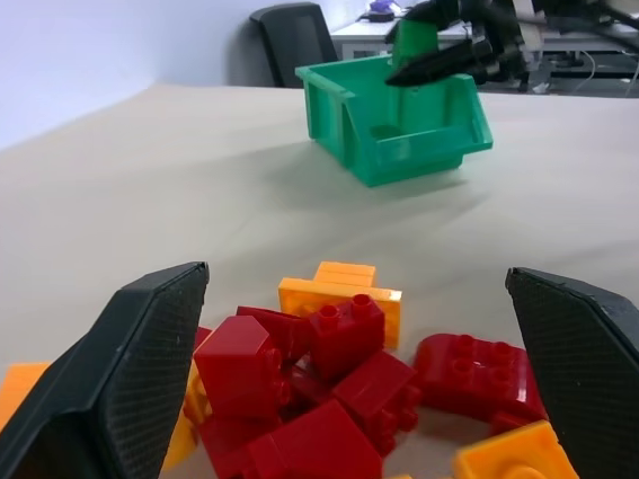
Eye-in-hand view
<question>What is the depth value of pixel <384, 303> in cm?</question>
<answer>Looks like 21.4cm.</answer>
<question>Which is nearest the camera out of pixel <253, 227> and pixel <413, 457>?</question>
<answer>Pixel <413, 457> sits closer.</answer>
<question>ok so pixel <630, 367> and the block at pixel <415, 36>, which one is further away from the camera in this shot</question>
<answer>The block at pixel <415, 36> is farther.</answer>
